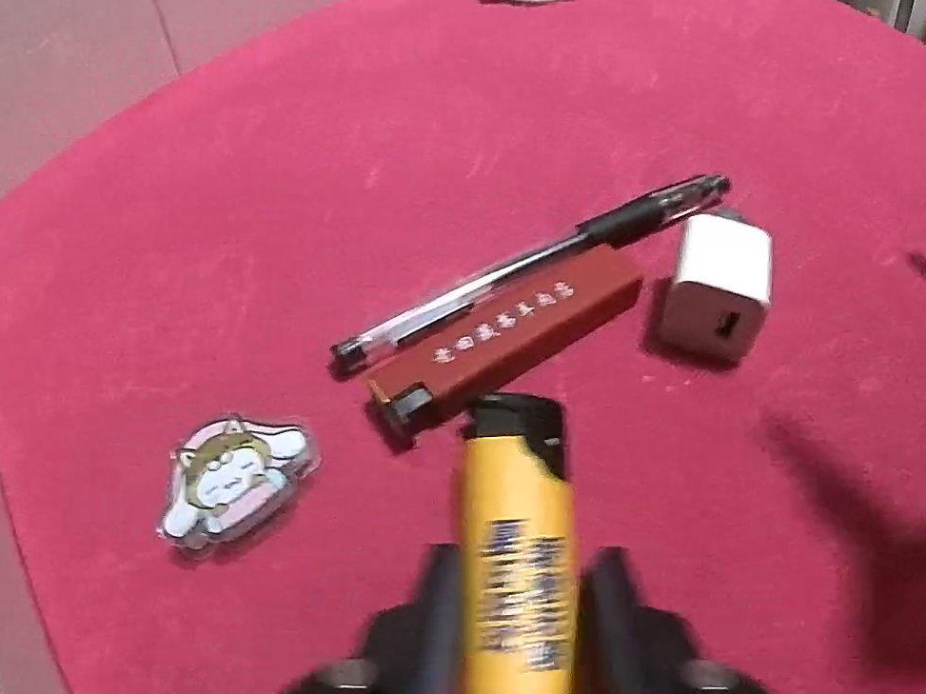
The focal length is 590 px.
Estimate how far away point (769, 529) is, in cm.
13.2
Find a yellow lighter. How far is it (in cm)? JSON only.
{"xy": [518, 497], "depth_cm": 12.0}
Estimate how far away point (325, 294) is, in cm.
16.7
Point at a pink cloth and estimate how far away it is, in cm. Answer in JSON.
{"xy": [924, 497], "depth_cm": 13.5}
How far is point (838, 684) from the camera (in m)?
0.11
